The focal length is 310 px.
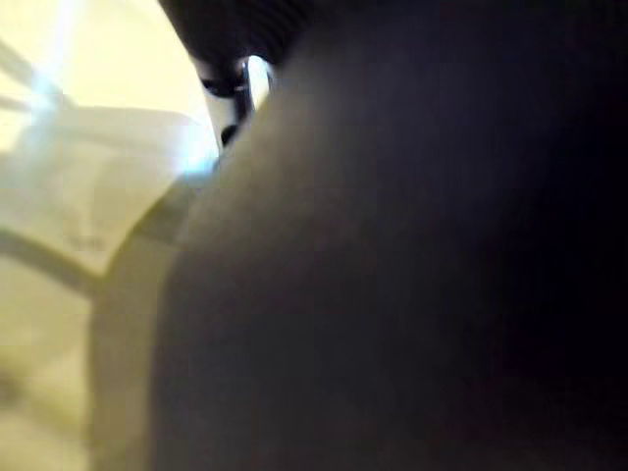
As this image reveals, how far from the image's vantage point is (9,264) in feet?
0.285

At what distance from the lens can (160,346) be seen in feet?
0.274

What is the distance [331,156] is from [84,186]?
6.9cm

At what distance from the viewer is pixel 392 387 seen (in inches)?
1.81

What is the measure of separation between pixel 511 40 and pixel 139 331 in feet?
0.320

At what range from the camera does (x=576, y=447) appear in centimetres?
3.4

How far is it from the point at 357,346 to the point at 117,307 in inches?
2.61

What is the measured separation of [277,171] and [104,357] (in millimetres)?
63

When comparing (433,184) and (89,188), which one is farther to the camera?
(89,188)

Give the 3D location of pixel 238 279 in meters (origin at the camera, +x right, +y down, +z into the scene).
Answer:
(-0.018, 0.006, 0.069)

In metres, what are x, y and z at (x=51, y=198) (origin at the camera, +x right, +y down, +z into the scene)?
(-0.064, -0.013, 0.073)

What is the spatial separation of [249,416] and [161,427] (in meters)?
0.034

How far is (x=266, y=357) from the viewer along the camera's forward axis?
61 mm

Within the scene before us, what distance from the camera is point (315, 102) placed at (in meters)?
0.057

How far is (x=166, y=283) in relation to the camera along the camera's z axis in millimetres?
86

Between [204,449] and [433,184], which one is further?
[204,449]

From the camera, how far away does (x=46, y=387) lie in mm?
63

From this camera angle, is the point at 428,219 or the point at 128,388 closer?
the point at 428,219

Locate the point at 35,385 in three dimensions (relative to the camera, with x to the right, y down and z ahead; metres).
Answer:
(-0.057, 0.027, 0.061)

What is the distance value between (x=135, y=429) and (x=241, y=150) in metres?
0.075

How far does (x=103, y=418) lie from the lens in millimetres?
74
